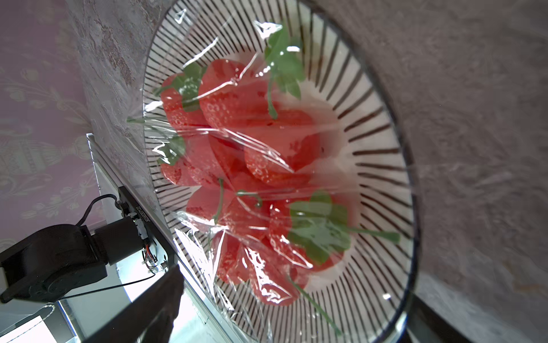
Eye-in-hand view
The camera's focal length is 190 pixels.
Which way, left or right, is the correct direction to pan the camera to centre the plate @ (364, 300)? Right.
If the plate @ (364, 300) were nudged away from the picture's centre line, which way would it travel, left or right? Right.
